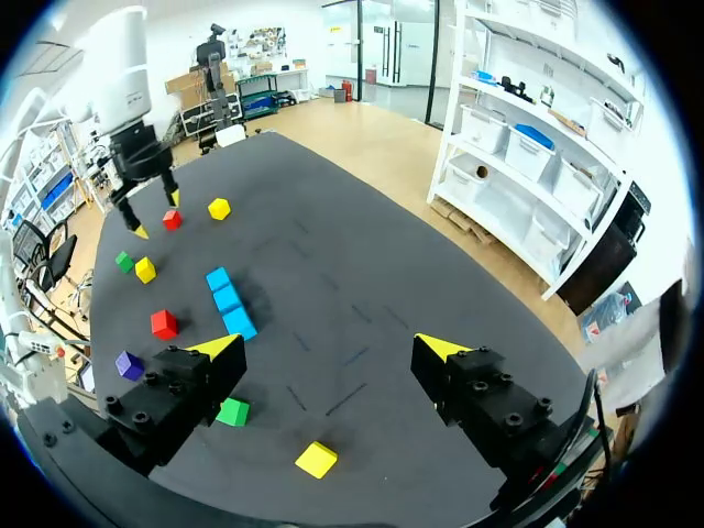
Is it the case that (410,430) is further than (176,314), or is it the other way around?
(176,314)

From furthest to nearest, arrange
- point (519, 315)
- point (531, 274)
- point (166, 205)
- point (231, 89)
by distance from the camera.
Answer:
1. point (231, 89)
2. point (531, 274)
3. point (166, 205)
4. point (519, 315)

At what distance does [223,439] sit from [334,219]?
0.386m

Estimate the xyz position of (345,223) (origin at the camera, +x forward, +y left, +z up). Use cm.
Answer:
(40.9, -1.5, 5.8)

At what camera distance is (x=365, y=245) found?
0.373 metres

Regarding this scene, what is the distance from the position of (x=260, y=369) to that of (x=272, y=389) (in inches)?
1.21

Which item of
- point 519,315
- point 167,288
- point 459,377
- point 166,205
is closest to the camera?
point 459,377

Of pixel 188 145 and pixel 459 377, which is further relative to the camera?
pixel 188 145

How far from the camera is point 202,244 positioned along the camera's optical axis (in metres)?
0.383

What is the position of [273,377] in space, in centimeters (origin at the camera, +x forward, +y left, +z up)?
(24.2, 7.6, -14.4)

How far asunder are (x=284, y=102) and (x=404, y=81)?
6.839 feet

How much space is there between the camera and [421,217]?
1515 millimetres

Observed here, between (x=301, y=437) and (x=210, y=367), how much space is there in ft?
0.660

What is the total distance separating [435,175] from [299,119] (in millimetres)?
2367

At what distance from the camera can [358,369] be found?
0.819ft

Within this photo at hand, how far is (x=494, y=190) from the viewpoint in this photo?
4.580 feet

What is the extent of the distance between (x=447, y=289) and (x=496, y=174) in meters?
1.650

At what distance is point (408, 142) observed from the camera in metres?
2.349

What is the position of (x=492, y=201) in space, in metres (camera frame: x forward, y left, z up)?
(1.329, -1.075, 0.380)

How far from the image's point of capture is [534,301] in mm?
1026

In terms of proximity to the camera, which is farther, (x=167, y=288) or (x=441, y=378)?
(x=167, y=288)

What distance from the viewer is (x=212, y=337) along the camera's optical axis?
0.271 metres

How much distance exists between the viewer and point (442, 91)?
7.831 feet
